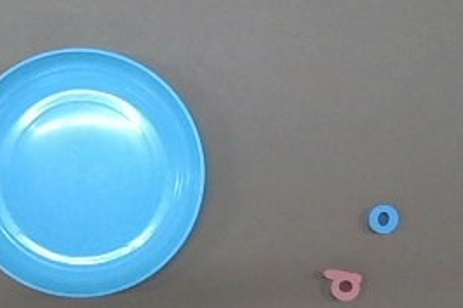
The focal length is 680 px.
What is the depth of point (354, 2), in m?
0.558
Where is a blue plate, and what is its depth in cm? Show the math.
Position in the image: (77, 150)
Endpoints: (80, 49), (80, 296)
Apparent size = 296 − 49 = 247 px
Real size ≈ 19.8 cm
Depth = focal length × real size / apparent size = 680 × 19.8 / 247 = 54.5 cm
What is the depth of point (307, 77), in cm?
56.1
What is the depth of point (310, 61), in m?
0.560
